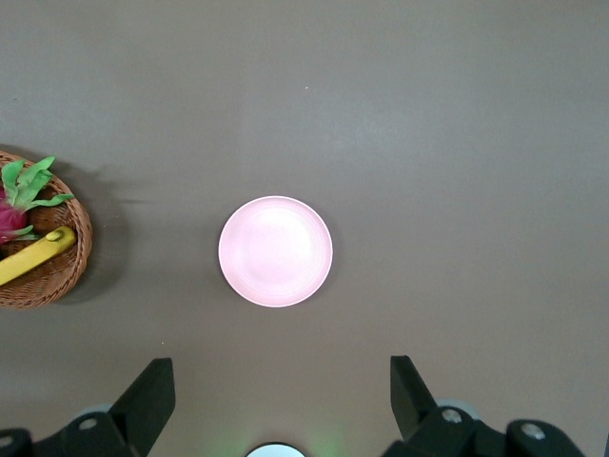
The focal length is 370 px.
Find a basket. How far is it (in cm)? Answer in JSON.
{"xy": [58, 267], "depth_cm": 62.8}
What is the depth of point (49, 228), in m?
0.628
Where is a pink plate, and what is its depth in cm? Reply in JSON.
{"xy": [275, 251], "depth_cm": 65.2}
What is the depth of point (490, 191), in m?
0.654
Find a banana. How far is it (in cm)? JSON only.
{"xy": [37, 257], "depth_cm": 58.7}
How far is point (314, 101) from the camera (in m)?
0.623
